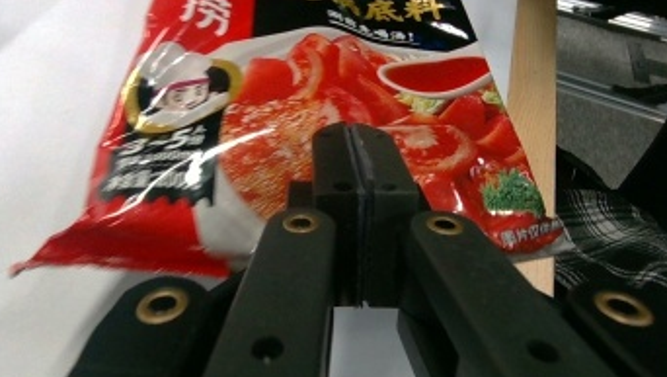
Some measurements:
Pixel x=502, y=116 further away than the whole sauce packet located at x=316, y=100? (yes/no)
yes
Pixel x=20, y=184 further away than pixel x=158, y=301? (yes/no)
yes
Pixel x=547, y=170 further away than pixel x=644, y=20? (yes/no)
no
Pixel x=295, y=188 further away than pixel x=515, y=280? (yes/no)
yes
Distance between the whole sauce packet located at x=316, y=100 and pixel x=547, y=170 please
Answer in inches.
4.9
